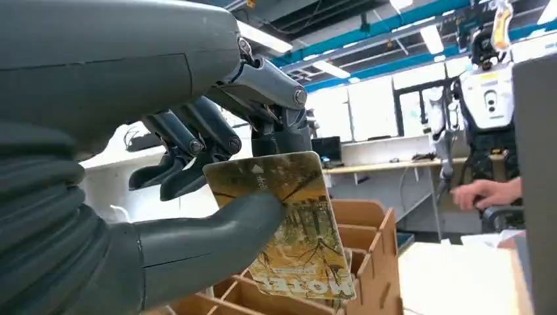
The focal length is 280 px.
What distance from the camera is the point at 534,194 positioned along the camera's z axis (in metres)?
0.260

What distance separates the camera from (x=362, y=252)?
0.223 meters

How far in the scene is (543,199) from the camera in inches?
10.10

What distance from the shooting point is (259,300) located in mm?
230

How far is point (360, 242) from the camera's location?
25.6 cm

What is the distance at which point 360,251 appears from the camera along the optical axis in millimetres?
224

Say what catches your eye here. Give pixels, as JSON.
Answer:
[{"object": "yellow-brown printed plastic card", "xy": [289, 223]}]

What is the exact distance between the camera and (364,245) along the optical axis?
0.830ft
